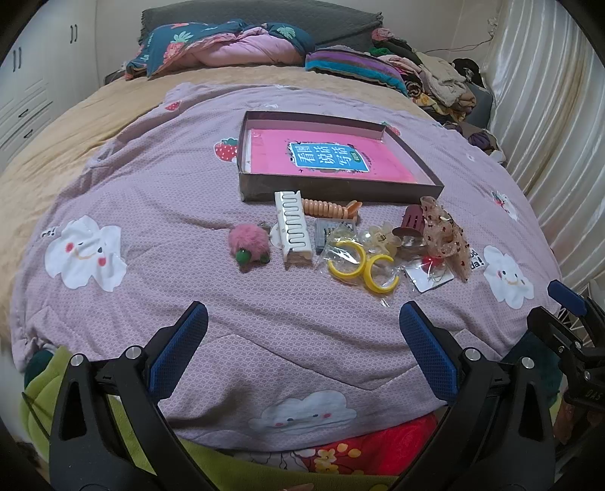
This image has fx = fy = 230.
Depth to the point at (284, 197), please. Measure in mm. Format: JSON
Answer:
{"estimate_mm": 235}
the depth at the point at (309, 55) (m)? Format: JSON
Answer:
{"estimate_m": 1.019}
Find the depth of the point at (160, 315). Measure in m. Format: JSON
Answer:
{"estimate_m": 0.173}
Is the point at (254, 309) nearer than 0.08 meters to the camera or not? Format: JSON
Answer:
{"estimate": false}
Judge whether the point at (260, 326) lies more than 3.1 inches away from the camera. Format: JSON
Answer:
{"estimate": true}
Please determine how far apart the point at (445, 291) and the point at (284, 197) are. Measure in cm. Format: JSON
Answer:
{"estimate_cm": 21.0}
